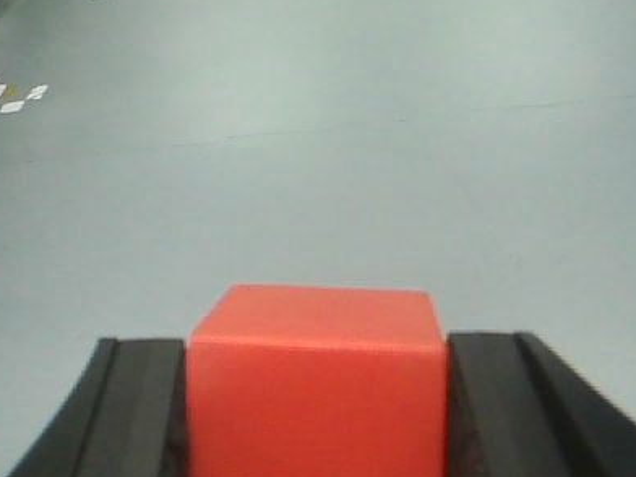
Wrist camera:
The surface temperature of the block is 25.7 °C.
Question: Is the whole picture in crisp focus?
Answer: No, the picture looks rather soft, and the parts nearest the camera are blurry.

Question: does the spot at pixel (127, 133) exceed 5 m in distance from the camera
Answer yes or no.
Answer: no

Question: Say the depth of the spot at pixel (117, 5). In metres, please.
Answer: about 2.70 m

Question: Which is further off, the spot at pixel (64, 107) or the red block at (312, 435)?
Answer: the spot at pixel (64, 107)

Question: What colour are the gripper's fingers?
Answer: Dark grey or black

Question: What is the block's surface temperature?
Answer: 25.7 °C

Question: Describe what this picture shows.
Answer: A red block sits between two dark gripper fingers above a plain pale grey-green surface, with a few small white and brownish patches near the upper left edge.

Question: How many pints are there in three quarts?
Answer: There are six pints in three quarts.

